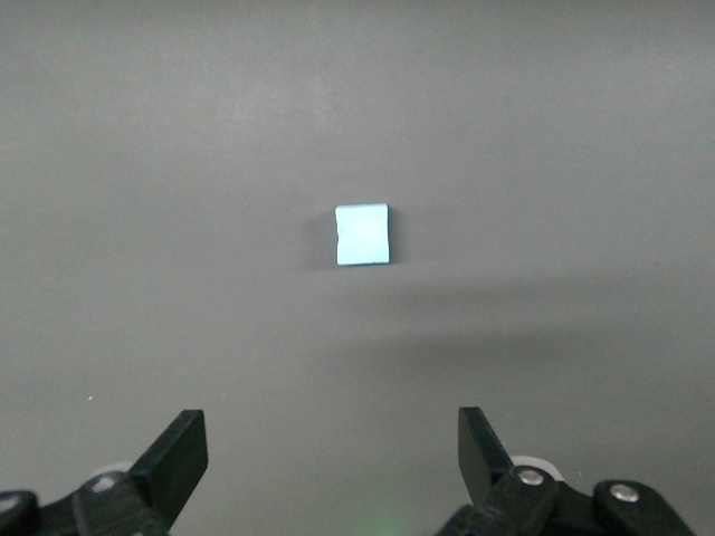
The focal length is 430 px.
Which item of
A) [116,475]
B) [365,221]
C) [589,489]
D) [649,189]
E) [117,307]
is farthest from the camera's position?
[589,489]

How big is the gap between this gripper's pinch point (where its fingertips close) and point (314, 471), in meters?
0.49

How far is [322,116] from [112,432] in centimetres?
51.1

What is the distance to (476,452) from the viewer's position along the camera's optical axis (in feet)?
0.41

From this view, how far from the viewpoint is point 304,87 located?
0.50m

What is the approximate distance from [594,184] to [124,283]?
0.60m

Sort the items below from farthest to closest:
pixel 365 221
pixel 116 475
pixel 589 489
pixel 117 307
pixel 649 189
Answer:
1. pixel 589 489
2. pixel 117 307
3. pixel 649 189
4. pixel 365 221
5. pixel 116 475

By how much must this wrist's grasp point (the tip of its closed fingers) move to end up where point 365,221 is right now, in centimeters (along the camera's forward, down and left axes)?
(31.1, -11.8, -1.6)

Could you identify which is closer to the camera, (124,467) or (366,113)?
(366,113)

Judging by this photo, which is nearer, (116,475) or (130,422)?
(116,475)

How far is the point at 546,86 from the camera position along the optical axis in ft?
1.63

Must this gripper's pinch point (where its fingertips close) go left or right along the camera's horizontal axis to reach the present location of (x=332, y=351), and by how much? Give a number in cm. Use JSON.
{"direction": "left", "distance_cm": 2.7}

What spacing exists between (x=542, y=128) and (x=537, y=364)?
29.5 cm

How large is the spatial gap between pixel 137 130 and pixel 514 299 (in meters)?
0.51

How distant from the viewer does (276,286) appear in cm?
54.9

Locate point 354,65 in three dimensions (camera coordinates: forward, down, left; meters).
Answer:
(0.496, -0.239, 0.007)

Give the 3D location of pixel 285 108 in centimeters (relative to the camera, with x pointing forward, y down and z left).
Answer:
(50.7, -19.2, 8.9)

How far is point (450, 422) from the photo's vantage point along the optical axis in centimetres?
58.2

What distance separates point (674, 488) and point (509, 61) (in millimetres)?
609

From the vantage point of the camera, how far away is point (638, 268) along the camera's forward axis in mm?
535

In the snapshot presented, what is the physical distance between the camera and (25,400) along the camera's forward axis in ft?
1.93

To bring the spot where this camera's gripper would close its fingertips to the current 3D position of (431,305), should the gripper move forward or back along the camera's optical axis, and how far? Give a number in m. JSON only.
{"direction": "forward", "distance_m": 0.387}

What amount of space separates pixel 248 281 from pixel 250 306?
0.03 m

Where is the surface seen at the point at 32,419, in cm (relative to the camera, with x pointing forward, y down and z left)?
(59.2, 20.2, 45.3)

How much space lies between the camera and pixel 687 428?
57.6 centimetres

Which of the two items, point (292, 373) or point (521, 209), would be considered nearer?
point (521, 209)

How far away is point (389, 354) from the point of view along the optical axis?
565mm
